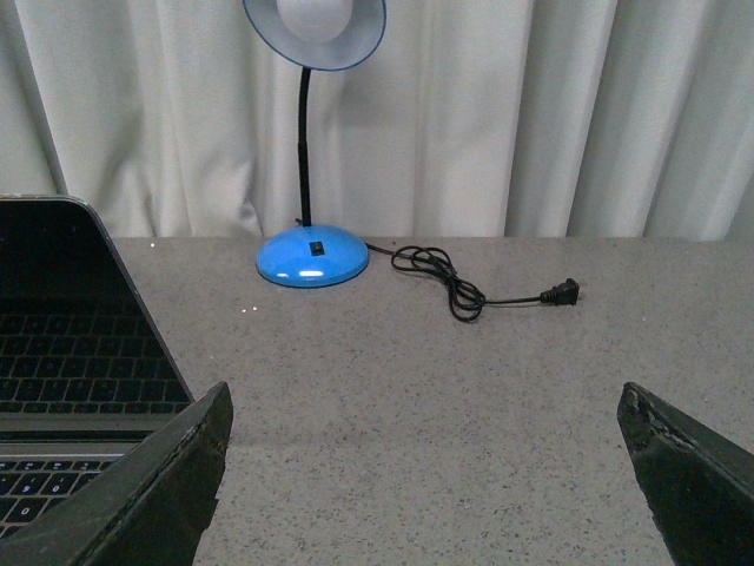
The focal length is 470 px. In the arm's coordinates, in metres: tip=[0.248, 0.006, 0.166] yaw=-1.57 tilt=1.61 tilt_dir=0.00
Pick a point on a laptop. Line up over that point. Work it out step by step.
Laptop: at (55, 395)
Where the gripper would land: below the picture
Gap right in the picture ≈ -0.216 m
Gap up in the picture ≈ 0.152 m
Picture right, in the arm's axes = (cos(yaw), sin(yaw)) = (cos(-1.57), sin(-1.57)) = (0.001, -1.000)
Picture up, in the arm's axes = (-sin(yaw), cos(yaw)) = (1.000, 0.001)
Move = gap right · picture right + gap up · picture up = -0.216 · (0.001, -1.000) + 0.152 · (1.000, 0.001) = (0.152, 0.216) m
Goal = tip + move = (0.248, 0.006) + (0.152, 0.216) = (0.400, 0.222) m
Distance to move = √(0.152² + 0.216²) = 0.264 m
Lined up to begin with (within 0.02 m)? 0.264 ≥ 0.02, so no
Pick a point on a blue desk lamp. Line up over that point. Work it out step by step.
Blue desk lamp: at (318, 34)
Where the gripper would land: below the picture
Gap right in the picture ≈ -0.056 m
Gap up in the picture ≈ 0.356 m
Picture right, in the arm's axes = (cos(yaw), sin(yaw)) = (cos(-1.57), sin(-1.57)) = (0.001, -1.000)
Picture up, in the arm's axes = (-sin(yaw), cos(yaw)) = (1.000, 0.001)
Move = gap right · picture right + gap up · picture up = -0.056 · (0.001, -1.000) + 0.356 · (1.000, 0.001) = (0.356, 0.056) m
Goal = tip + move = (0.248, 0.006) + (0.356, 0.056) = (0.604, 0.062) m
Distance to move = √(0.356² + 0.056²) = 0.360 m
Lined up to begin with (within 0.02 m)? 0.360 ≥ 0.02, so no
